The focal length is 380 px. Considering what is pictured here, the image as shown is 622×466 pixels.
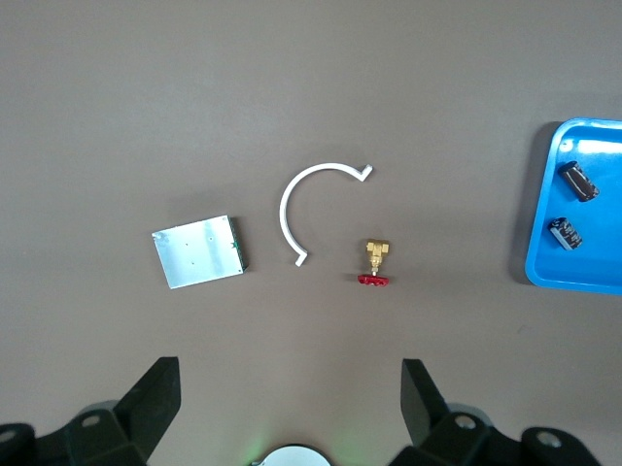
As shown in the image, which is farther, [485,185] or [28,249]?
[28,249]

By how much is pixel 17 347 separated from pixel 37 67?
50.4cm

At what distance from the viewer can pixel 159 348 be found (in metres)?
0.690

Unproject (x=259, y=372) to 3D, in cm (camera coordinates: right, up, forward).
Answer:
(-10.0, -24.9, 69.1)

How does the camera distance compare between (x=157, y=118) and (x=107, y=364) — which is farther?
(x=107, y=364)

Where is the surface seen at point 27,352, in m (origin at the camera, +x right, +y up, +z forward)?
(-0.540, -0.219, 0.704)

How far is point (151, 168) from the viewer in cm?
62.6

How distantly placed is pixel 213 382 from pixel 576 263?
26.41 inches

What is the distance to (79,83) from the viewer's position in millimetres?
604

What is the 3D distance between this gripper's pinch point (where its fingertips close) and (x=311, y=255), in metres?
0.480

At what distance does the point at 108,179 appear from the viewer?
0.633m

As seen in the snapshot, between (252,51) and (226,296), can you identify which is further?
(226,296)

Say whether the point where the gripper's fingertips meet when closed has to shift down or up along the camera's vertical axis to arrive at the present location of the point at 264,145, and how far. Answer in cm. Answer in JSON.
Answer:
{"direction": "up", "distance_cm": 21.1}

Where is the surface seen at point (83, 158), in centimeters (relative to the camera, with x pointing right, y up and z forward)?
(-38.8, 13.2, 62.8)

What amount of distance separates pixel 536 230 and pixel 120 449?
2.090 feet

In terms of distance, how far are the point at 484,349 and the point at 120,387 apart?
678 mm

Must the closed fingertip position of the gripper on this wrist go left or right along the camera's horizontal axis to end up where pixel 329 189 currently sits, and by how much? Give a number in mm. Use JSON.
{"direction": "right", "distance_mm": 36}

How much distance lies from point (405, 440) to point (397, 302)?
27.7 cm

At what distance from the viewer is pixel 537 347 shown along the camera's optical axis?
657 mm

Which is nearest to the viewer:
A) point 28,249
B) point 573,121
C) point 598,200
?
point 573,121

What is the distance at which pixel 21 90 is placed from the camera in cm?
61.0

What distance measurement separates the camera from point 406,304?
0.652 meters

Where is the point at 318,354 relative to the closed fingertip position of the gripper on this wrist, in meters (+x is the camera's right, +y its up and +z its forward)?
(0.018, -0.150, 0.514)

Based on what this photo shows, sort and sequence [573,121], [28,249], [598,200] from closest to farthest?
[573,121] < [598,200] < [28,249]

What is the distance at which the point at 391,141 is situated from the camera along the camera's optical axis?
59.9cm

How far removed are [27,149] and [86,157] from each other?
10.2 centimetres

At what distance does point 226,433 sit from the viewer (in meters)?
0.720
